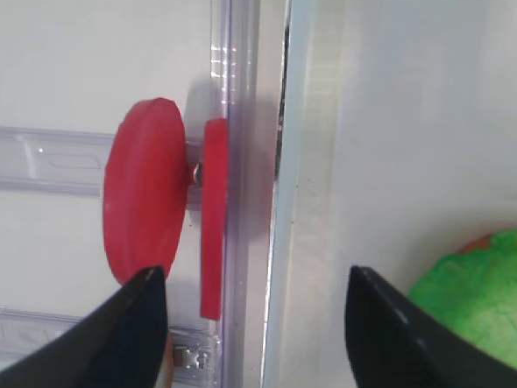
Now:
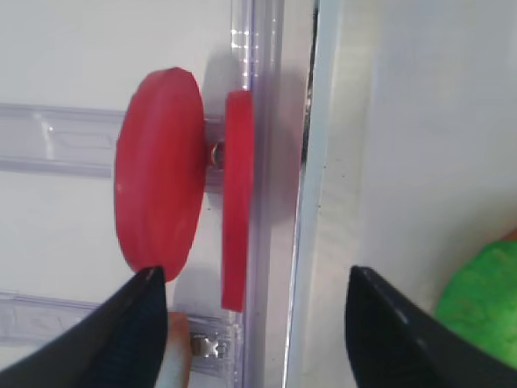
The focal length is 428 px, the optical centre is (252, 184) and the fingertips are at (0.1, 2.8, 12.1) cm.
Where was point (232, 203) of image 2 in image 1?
[210, 218]
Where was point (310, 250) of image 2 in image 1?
[285, 262]
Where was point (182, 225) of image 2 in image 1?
[165, 241]
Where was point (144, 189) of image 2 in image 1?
[130, 209]
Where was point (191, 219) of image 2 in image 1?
[173, 235]
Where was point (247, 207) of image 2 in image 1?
[224, 222]
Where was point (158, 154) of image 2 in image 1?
[143, 177]
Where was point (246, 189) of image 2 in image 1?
[223, 205]
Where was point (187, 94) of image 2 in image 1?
[170, 121]
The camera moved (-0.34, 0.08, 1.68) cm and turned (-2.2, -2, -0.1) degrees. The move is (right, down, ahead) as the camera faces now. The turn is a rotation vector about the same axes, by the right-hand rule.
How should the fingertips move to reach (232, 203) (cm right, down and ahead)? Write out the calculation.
Same point in image 1: (210, 218)
Lens distortion: small
Without the rotation = (210, 218) rotated by (2.2, 2, 0.1) degrees = (225, 201)
Shift in x = 225 - 232 = -7 px, too small to triangulate
Depth by eye: about 12.6 cm
Right of the camera = (x - centre x) * depth / focal length = (232 - 252) * 12.6 / 428 = -0.6 cm
Down from the camera = (y - centre y) * depth / focal length = (203 - 184) * 12.6 / 428 = 0.6 cm
From the fingertips = (right, down, depth) - fingertips = (-0.6, 0.6, 12.6) - (0.1, 2.8, 12.1) = (-0.7, -2.2, 0.5) cm
Between the fingers? no
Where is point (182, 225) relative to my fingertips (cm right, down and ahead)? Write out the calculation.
Same point in image 1: (165, 241)
Lens distortion: small
Without the rotation = (165, 241) rotated by (2.2, 2, 0.1) degrees = (181, 224)
Shift in x = 181 - 182 = -1 px, too small to triangulate
Depth by eye: about 16.6 cm
Right of the camera = (x - centre x) * depth / focal length = (182 - 252) * 16.6 / 428 = -2.7 cm
Down from the camera = (y - centre y) * depth / focal length = (225 - 184) * 16.6 / 428 = 1.6 cm
From the fingertips = (right, down, depth) - fingertips = (-2.7, 1.6, 16.6) - (0.1, 2.8, 12.1) = (-2.8, -1.2, 4.5) cm
Between the fingers? no
